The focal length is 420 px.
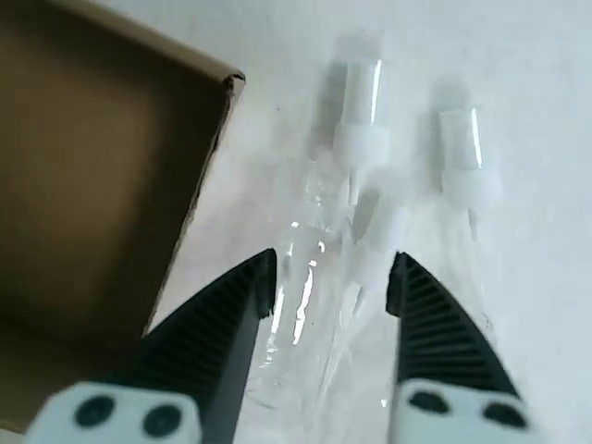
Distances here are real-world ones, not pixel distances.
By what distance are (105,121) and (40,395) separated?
0.387 feet

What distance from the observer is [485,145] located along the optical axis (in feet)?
0.645

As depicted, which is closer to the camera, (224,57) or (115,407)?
(115,407)

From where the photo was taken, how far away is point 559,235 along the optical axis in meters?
0.212

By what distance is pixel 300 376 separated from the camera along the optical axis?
21.8 centimetres

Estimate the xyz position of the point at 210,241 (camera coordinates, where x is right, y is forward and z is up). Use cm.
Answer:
(-3.7, 19.8, -1.1)

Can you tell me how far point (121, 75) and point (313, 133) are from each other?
8.5 centimetres

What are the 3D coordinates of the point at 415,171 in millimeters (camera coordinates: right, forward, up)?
(59, 197, 22)

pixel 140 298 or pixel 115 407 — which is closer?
pixel 115 407

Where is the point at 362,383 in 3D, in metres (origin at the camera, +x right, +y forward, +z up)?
(0.038, 0.223, -0.088)

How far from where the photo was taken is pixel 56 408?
75 millimetres

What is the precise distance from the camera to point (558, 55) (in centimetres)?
19.0

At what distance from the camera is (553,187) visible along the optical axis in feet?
0.674

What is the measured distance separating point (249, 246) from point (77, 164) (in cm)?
8.4

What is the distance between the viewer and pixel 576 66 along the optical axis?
0.630 ft

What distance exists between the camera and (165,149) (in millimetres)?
185

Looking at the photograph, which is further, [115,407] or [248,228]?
[248,228]

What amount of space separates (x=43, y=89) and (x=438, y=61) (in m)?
0.170

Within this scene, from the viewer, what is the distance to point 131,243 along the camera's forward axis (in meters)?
0.195

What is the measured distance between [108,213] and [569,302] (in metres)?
0.236

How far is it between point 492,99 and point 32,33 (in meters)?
0.200
